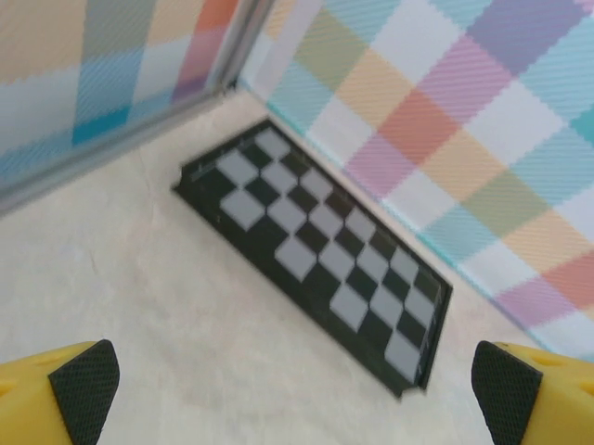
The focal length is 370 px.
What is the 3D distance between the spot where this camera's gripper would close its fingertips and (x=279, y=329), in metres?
0.304

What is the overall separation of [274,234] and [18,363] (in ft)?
1.082

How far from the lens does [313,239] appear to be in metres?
0.426

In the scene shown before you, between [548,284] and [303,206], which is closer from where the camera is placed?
[303,206]

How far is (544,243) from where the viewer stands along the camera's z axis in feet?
1.795

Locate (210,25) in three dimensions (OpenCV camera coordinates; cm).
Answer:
(-11.0, -26.9, 49.0)

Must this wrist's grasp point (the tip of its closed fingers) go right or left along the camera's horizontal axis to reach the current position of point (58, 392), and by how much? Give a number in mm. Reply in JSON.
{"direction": "left", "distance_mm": 46}

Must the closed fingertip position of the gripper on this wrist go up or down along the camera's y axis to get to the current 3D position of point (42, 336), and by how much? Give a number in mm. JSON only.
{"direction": "down", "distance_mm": 53}

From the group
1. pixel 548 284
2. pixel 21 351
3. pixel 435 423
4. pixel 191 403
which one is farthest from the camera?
pixel 548 284

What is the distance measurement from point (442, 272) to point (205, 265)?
1.270 feet

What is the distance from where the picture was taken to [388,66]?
0.513 metres

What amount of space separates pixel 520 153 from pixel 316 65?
12.53 inches

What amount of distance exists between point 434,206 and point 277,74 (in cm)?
33.5

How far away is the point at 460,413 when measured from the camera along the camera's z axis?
1.453 feet

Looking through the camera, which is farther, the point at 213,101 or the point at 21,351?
the point at 213,101

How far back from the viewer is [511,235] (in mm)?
563

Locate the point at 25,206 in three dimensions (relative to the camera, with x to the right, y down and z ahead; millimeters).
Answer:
(-244, -16, 330)

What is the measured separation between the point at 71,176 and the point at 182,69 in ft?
0.747

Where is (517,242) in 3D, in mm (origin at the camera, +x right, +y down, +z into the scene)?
(353, 29, 566)

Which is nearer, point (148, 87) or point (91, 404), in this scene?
point (91, 404)

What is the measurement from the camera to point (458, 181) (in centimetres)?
55.6

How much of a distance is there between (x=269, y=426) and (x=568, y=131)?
0.496 m

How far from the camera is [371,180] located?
2.039 feet

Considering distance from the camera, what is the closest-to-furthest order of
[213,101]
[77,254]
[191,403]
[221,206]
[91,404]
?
[91,404], [191,403], [77,254], [221,206], [213,101]

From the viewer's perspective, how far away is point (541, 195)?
51.3cm

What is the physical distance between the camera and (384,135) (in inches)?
22.45

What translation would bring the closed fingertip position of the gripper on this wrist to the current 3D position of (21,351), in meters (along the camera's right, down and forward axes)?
(-0.203, 0.061, 0.178)
